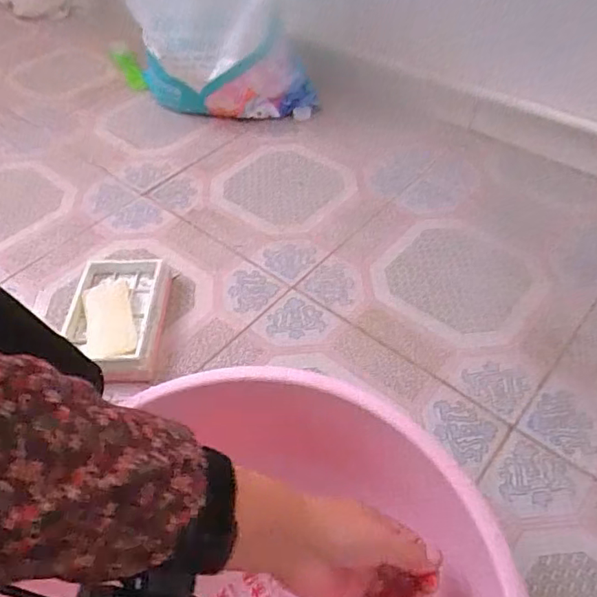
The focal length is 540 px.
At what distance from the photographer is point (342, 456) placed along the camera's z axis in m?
0.444

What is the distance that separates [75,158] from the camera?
35.33 inches

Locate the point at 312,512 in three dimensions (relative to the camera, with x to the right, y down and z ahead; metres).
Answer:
(0.009, 0.136, 0.341)

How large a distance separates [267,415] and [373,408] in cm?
9.2

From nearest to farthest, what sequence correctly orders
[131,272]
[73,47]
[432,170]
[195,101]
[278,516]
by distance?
[278,516], [131,272], [432,170], [195,101], [73,47]

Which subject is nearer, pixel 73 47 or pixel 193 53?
pixel 193 53

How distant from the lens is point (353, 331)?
633 millimetres

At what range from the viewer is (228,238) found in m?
0.747

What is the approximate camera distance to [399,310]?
2.125 feet

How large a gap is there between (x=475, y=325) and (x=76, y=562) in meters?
0.500

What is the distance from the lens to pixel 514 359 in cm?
59.3

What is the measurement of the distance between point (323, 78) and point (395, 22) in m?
0.148

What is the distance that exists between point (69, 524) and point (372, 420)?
243 millimetres

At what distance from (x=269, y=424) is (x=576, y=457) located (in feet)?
0.994

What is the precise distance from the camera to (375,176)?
2.685ft

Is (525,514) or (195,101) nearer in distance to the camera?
(525,514)

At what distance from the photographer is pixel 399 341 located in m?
0.617

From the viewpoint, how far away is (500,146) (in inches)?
33.56

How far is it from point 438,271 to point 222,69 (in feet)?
1.553

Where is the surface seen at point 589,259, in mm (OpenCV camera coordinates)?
(369, -49, 680)

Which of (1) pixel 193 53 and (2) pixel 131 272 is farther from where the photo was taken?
(1) pixel 193 53

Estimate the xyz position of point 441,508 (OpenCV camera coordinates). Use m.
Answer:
(0.108, 0.158, 0.404)

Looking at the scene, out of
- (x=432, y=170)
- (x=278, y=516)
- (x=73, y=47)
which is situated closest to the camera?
(x=278, y=516)
